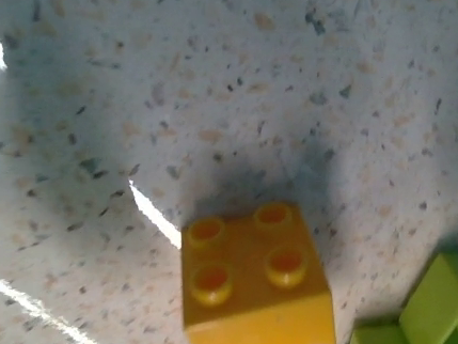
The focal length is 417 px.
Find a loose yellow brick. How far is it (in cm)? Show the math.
Pixel: (255, 307)
Edges: (184, 325), (328, 286)
Apparent size = sqrt((328 - 184)^2 + (325 - 286)^2) = 149 px
True size ≈ 3.1 cm
Distance = focal length * true size / apparent size = 417 * 3.1 / 149 = 8.7 cm
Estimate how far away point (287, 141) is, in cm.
9.7
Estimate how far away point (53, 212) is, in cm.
9.7
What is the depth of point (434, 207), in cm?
11.9
